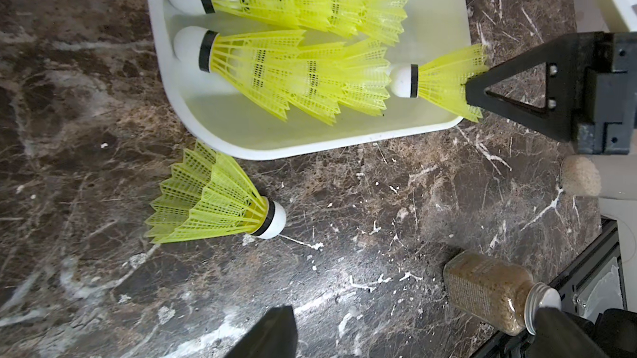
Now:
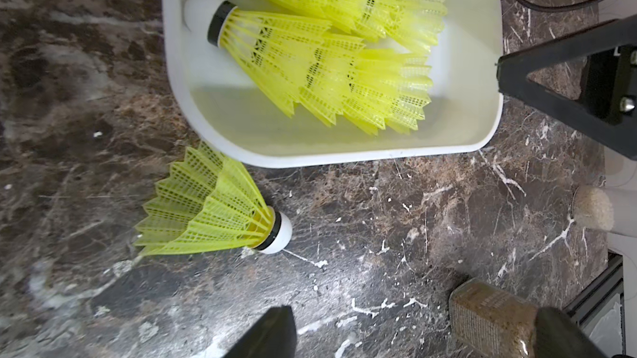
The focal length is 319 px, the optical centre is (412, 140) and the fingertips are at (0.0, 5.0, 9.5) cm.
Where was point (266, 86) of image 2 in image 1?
[251, 91]
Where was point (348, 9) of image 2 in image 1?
[319, 9]
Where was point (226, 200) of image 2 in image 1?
[221, 190]
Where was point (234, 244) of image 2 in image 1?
[233, 230]
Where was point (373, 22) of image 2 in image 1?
[343, 22]
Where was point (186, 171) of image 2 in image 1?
[185, 171]
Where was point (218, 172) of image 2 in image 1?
[212, 167]
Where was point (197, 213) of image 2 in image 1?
[196, 203]
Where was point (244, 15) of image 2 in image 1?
[227, 40]
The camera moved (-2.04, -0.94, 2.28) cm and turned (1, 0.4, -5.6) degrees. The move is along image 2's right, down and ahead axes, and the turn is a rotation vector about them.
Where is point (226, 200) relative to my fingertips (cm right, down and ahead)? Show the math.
Match in image 1: (221, 190)
Lens distortion: small
Without the rotation = (221, 190) rotated by (-1, -0.4, 5.6) degrees = (213, 177)
Shift in y = 177 - 200 = -23 px
Pixels from centre = 177 - 140 = 37 px
Depth = (focal length · move down - pixels from centre · move ahead) / shift = (319 · (-0.94) - 37 · 2.28) / (-23) = (-299.86 - 84.36) / (-23) = -384.22 / (-23) = 16.7 cm
Right of the camera ≈ -9.7 cm
Down from the camera ≈ 2.9 cm
From the fingertips = (right, down, depth) - fingertips = (-9.7, 2.9, 16.7) - (0.0, 5.0, 9.5) = (-9.7, -2.1, 7.2) cm
If I closed now, would that point be between the fingertips? no
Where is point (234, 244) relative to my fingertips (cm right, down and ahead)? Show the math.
Match in image 1: (233, 230)
Lens distortion: small
Without the rotation = (233, 230) rotated by (-1, -0.4, 5.6) degrees = (221, 218)
Shift in y = 218 - 244 = -26 px
Pixels from centre = 218 - 140 = 78 px
Depth = (focal length · move down - pixels from centre · move ahead) / shift = (319 · (-0.94) - 78 · 2.28) / (-26) = (-299.86 - 177.84) / (-26) = -477.7 / (-26) = 18.4 cm
Right of the camera ≈ -10.3 cm
Down from the camera ≈ 5.6 cm
From the fingertips = (right, down, depth) - fingertips = (-10.3, 5.6, 18.4) - (0.0, 5.0, 9.5) = (-10.3, 0.6, 8.9) cm
If I closed now, would that point be between the fingertips? no
